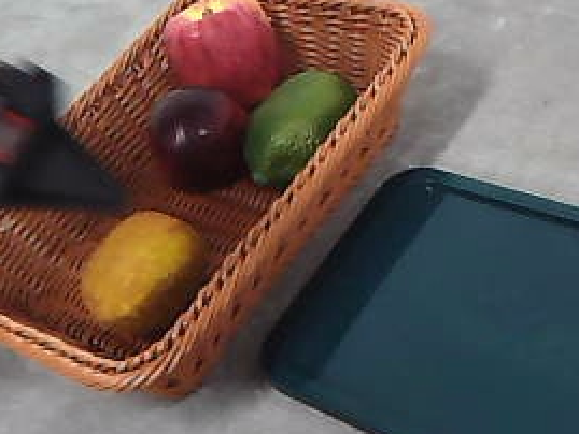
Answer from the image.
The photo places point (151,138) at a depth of fifty-seven centimetres.
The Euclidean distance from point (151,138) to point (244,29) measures nine centimetres.
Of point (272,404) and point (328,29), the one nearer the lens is point (272,404).
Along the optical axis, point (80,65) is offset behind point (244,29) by sixteen centimetres.
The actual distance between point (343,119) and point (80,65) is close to thirty centimetres.
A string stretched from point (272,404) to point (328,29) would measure twenty-five centimetres.
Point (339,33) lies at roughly sixty centimetres from the camera.
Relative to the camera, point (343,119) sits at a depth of fifty-two centimetres.
